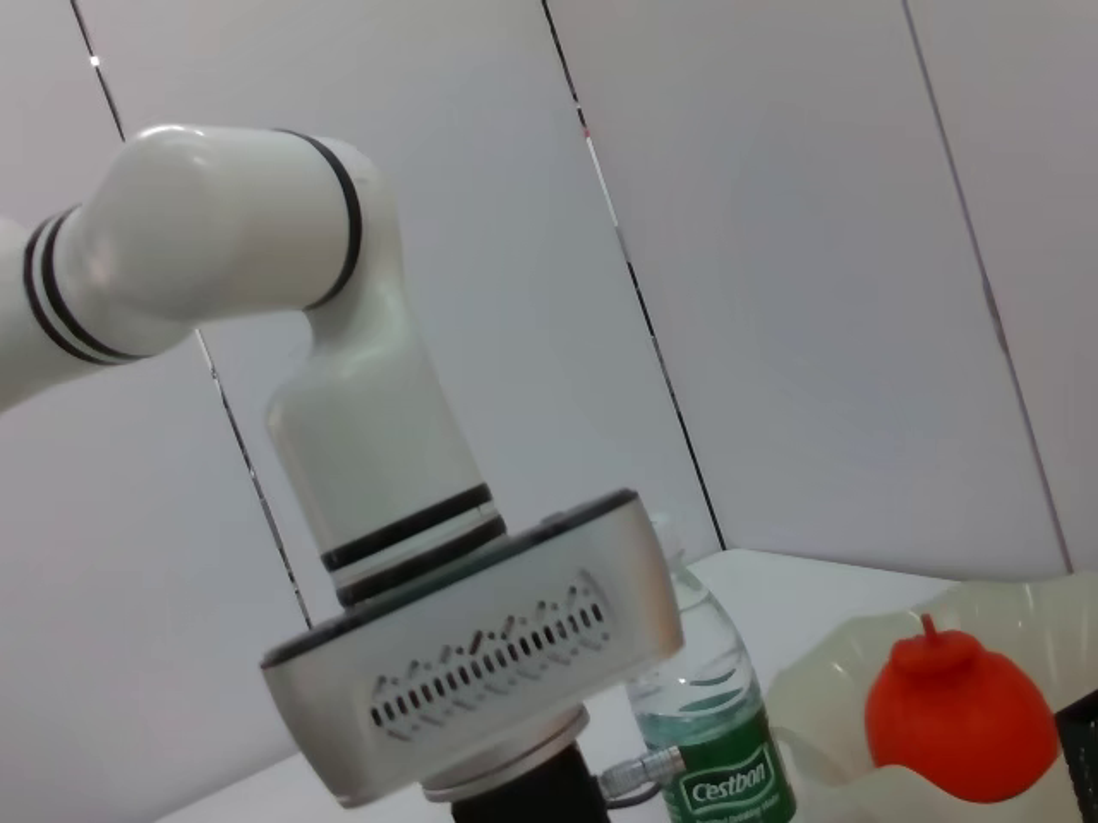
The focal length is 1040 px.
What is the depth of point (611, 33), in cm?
93.5
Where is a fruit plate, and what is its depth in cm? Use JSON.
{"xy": [1042, 624], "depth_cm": 57.4}
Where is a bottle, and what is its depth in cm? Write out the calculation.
Pixel: (699, 702)
Edge pixels: (629, 700), (748, 660)
Span in the image = √((748 - 629)² + (700 - 660)²) = 126 px
True span ≈ 5.8 cm
Depth = focal length × true span / span in the image = 1040 × 5.8 / 126 = 47.9 cm
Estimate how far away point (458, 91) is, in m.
0.966
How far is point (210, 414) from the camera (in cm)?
88.2
